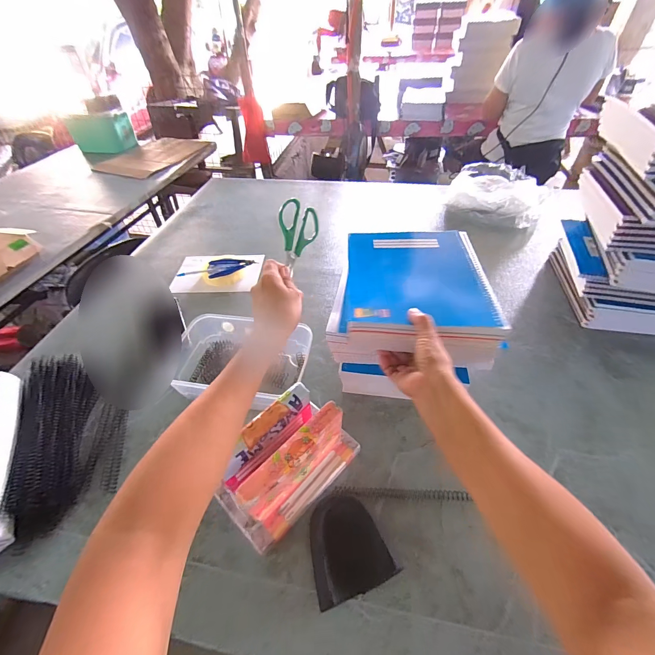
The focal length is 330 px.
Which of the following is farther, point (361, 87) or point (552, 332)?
point (361, 87)

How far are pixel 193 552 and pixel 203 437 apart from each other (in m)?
0.25

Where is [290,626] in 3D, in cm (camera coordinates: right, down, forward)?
(-4.1, 33.0, 36.1)

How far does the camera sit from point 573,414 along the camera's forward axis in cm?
51.3

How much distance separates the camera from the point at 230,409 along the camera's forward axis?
0.30m

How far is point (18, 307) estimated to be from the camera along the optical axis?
3.967ft

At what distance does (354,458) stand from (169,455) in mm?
295

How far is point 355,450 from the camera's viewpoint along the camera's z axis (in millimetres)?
481

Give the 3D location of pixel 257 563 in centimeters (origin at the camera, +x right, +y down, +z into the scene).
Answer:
(-8.5, 28.7, 39.6)

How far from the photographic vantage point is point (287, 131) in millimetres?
1948

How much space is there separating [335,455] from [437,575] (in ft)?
0.60

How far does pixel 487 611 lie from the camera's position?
36.2 cm

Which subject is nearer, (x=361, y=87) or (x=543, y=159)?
(x=543, y=159)

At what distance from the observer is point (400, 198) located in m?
1.15

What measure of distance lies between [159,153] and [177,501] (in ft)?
7.26

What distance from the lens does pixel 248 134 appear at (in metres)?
1.91

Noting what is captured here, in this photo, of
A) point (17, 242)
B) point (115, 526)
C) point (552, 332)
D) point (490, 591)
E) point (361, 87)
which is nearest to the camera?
point (115, 526)

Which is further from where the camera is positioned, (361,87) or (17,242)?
(361,87)

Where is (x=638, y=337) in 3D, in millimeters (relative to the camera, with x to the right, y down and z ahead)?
(576, 19, 604)

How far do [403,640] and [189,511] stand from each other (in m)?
0.29

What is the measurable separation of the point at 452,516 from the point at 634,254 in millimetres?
501

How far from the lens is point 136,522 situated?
22.3cm

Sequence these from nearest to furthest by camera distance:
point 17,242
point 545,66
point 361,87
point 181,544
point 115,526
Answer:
point 115,526
point 181,544
point 17,242
point 545,66
point 361,87
